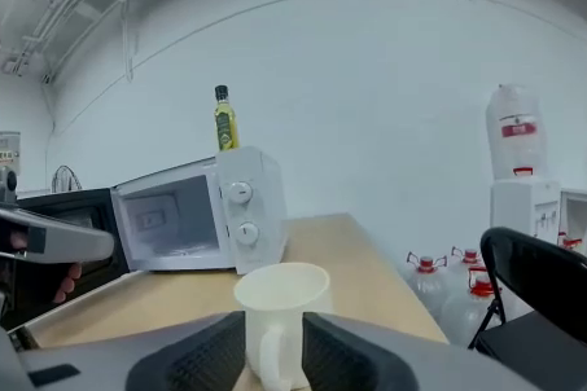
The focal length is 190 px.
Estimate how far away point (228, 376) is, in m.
0.082
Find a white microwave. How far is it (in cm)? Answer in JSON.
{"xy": [214, 212], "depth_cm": 39.3}
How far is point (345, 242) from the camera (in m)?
0.506
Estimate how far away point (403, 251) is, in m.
0.917
